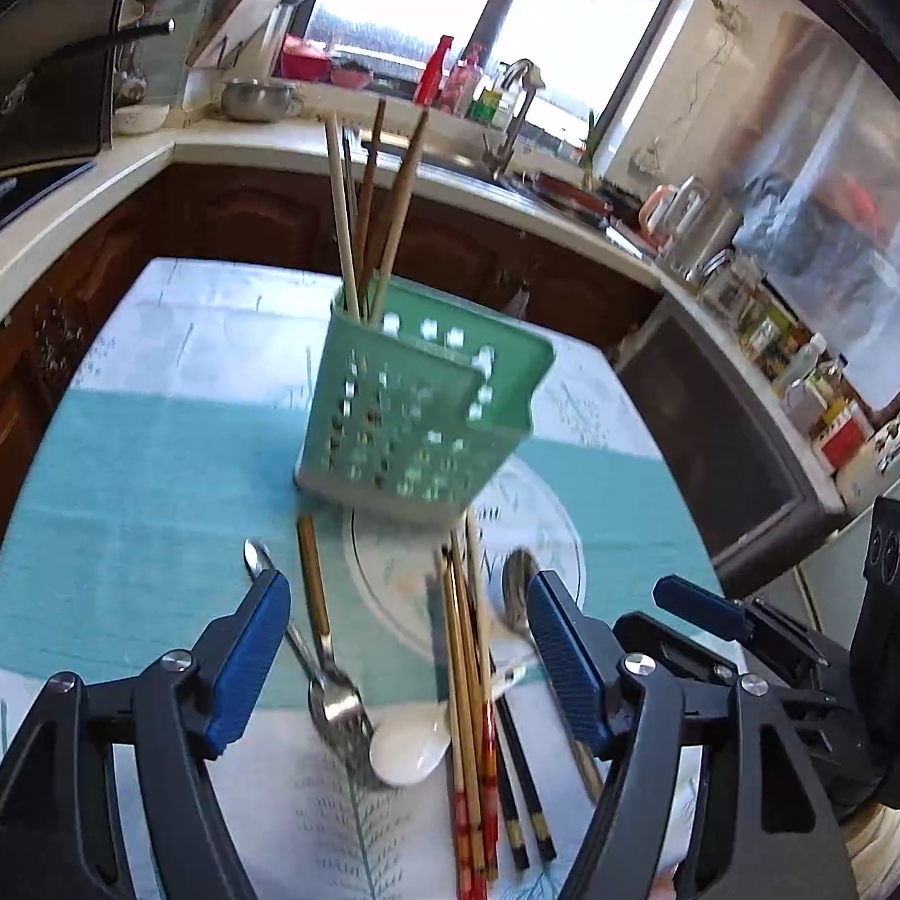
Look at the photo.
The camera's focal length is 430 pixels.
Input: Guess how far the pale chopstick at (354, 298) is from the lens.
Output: 20.9 centimeters.
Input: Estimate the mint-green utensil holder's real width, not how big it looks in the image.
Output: 12.0 centimeters.
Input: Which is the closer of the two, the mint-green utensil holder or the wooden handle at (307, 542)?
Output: The mint-green utensil holder.
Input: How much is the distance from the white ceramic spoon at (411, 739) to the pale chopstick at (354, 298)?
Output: 24.3 centimeters.
